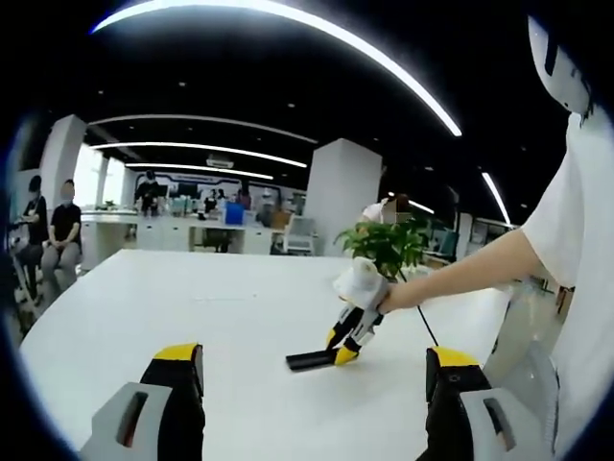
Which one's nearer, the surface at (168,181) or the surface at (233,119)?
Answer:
surface at (233,119)
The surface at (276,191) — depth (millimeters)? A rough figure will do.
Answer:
4667
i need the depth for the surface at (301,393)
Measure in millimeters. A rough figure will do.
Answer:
263
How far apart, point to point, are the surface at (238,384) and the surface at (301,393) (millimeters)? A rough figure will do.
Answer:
102
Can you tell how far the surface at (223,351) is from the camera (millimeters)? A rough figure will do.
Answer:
324
